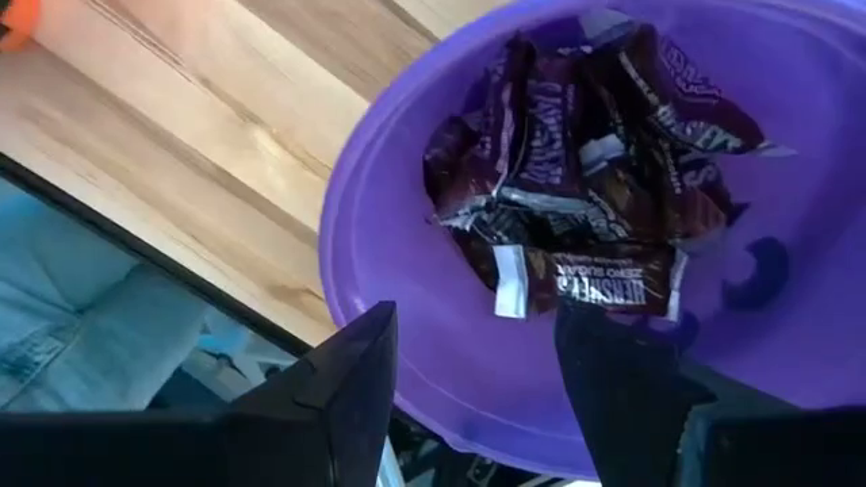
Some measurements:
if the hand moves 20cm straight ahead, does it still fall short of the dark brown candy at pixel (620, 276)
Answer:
No
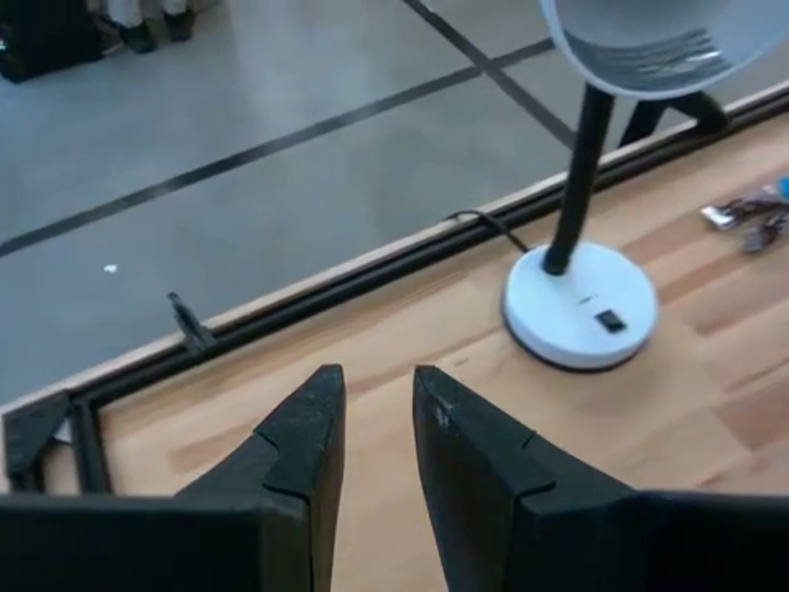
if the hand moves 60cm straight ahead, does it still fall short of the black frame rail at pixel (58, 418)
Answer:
No
